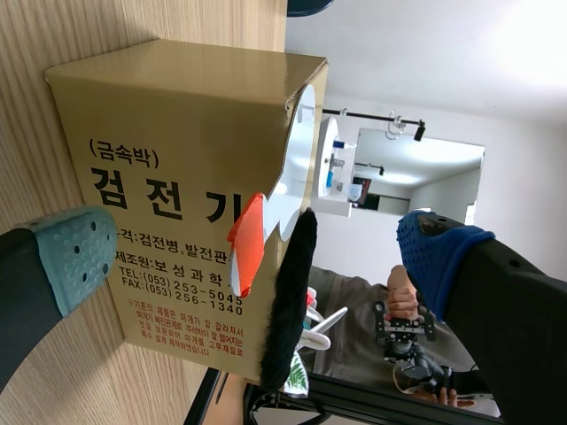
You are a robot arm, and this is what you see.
Does the surface at (335, 210) appear deeper in the image than the surface at (241, 105)?
yep

Report the depth value at the surface at (302, 397).
roughly 0.8 m

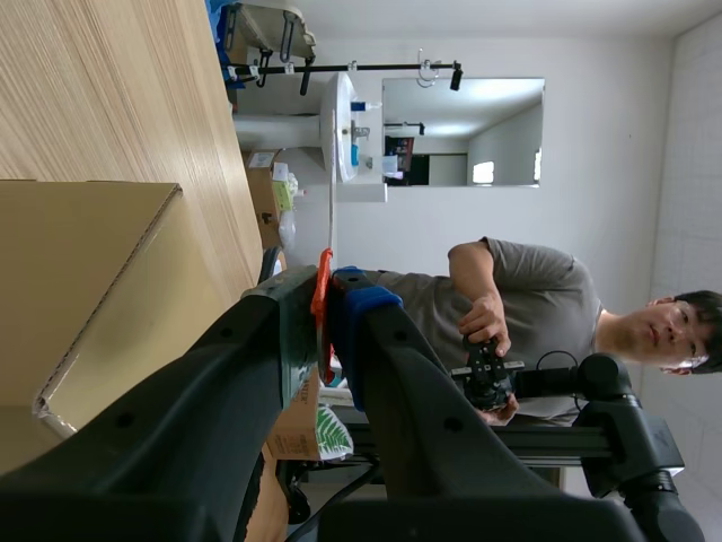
Does the surface at (644, 139) appear deeper in the image than the surface at (97, 188)?
yep

Report the depth value at the surface at (252, 168).
roughly 2.0 m

